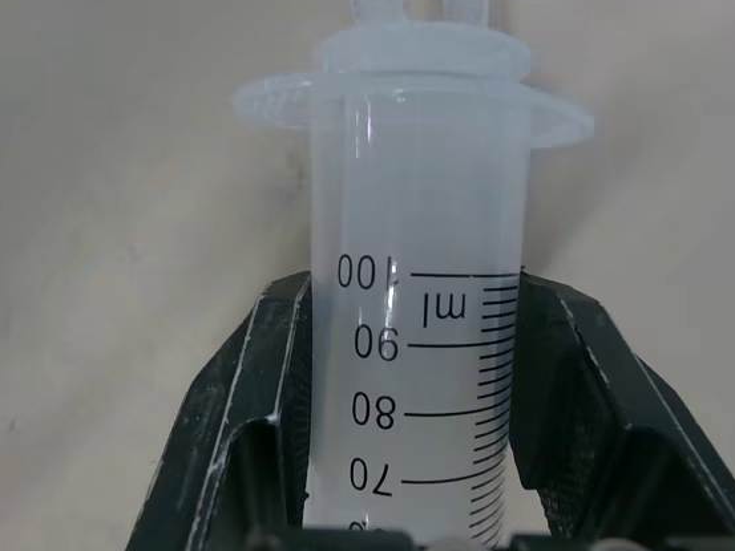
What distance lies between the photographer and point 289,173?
10.5 cm

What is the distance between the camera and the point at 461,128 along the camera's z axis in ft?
0.257

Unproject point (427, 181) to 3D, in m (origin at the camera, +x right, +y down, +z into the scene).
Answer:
(0.009, -0.014, 0.078)

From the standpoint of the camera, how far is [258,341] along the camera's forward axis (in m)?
0.076

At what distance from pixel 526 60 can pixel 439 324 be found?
4.6 cm

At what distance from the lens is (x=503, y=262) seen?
3.17 inches

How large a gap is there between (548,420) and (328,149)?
0.172ft

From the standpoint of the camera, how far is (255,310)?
0.273 ft

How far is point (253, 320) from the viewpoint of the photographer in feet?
0.265

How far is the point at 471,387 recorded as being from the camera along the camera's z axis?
0.079 meters

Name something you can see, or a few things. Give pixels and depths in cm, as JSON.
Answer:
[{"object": "syringe", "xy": [419, 344], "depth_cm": 7.6}]

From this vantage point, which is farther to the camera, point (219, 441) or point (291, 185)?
point (291, 185)

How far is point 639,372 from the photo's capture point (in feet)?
0.218

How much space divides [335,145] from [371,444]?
4.6 centimetres

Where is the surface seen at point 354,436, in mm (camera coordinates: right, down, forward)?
(-2, 24, 80)

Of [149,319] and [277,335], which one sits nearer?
[277,335]

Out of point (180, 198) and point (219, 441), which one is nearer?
point (219, 441)

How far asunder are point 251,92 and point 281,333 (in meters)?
0.043
